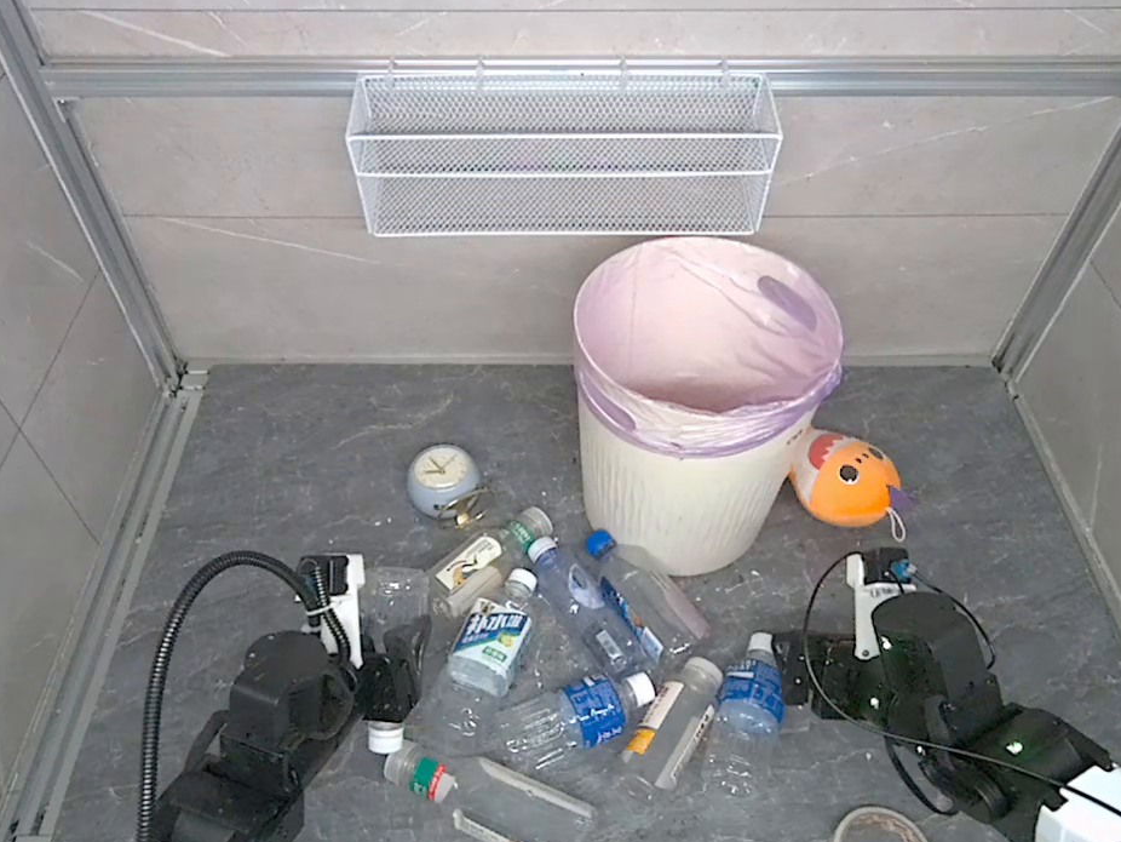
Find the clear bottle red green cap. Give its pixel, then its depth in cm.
(511, 811), 85.2 cm
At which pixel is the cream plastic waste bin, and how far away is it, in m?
(690, 511), 0.899 m
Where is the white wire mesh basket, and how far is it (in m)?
(425, 166), 0.898 m
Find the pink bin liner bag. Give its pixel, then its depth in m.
(691, 348), 1.034 m
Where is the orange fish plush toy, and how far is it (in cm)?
(852, 483), 98.6 cm
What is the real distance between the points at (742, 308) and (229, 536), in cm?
65.7
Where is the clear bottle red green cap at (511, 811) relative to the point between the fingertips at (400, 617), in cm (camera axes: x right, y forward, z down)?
10.1, 3.9, 19.5
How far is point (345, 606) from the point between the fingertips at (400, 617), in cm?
10.5
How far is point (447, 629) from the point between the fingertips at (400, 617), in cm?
16.4
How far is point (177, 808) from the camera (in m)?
0.577
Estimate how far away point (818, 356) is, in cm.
89.0
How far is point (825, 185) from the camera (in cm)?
104.4
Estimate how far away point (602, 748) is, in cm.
87.7
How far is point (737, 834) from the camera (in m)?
0.842
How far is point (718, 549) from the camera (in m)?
0.970
